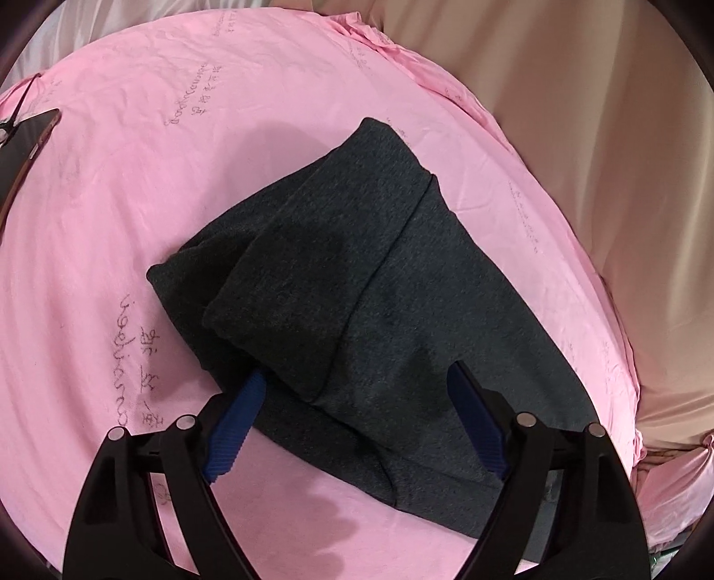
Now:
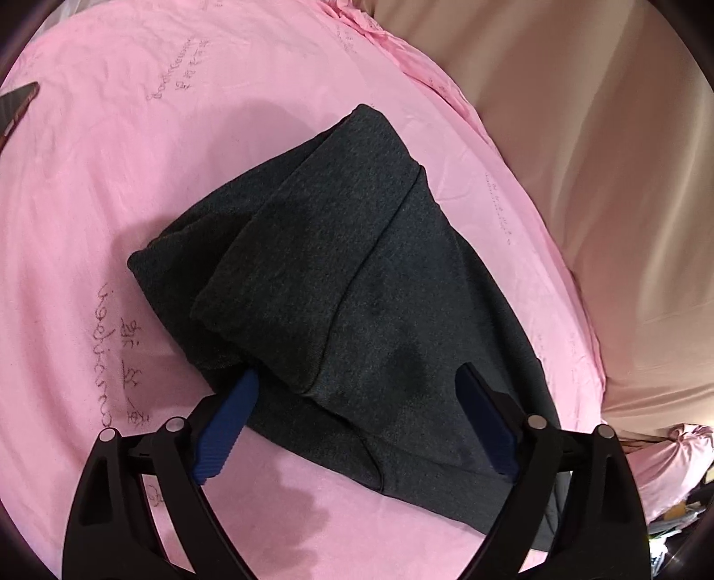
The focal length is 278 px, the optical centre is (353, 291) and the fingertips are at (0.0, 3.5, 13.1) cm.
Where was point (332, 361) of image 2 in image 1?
[342, 371]
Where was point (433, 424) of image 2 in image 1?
[450, 438]
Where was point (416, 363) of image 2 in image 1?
[433, 374]
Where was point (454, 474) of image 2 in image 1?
[473, 490]
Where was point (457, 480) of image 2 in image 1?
[477, 496]
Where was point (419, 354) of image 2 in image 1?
[436, 365]
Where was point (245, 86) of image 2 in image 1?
[259, 109]
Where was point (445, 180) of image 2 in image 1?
[465, 190]
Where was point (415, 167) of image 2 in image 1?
[425, 176]
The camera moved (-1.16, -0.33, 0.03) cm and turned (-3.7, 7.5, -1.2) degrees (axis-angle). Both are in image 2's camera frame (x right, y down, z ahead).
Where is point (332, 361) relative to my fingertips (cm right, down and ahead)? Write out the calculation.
Same point in image 1: (342, 371)
Lens distortion: small
Corrected for the turn = (342, 371) rotated by (3.7, -7.5, 1.2) degrees = (304, 352)
Parallax in x = 304 - 332 = -28 px
Pixels from centre = 304 - 353 = -49 px
Depth = (focal length × move right - pixels from centre × move ahead) / parallax = (278 × (-1.16) - (-49) × 0.03) / (-28) = (-322.48 - (-1.47)) / (-28) = -321.01 / (-28) = 11.5 cm
Right of the camera = (x - centre x) × depth / focal length = (332 - 353) × 11.5 / 278 = -0.9 cm
Down from the camera = (y - centre y) × depth / focal length = (361 - 291) × 11.5 / 278 = 2.9 cm
From the fingertips = (right, down, depth) - fingertips = (-0.9, 2.9, 11.5) - (0.0, 3.5, 13.1) = (-0.9, -0.6, -1.6) cm
Between the fingers? yes
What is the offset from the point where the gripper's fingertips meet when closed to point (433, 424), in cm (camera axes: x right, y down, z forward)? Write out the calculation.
Same point in image 1: (450, 438)
Lens distortion: too large to triangulate
Estimated depth ≈ 13.7 cm
Right of the camera ≈ 4.4 cm
Down from the camera ≈ 7.4 cm
From the fingertips = (right, down, depth) - fingertips = (4.4, 7.4, 13.7) - (0.0, 3.5, 13.1) = (4.4, 3.9, 0.6) cm
Between the fingers? no
